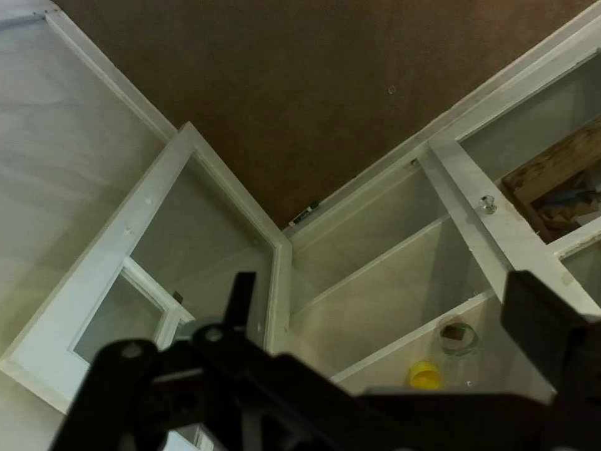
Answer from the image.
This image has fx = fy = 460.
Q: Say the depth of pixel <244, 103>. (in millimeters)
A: 1291
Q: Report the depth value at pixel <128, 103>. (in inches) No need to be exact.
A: 46
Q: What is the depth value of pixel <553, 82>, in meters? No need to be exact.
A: 1.14
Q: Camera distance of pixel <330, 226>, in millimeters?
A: 1412
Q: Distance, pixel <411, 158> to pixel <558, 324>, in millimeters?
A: 1228
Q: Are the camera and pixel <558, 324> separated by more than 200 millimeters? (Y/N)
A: N
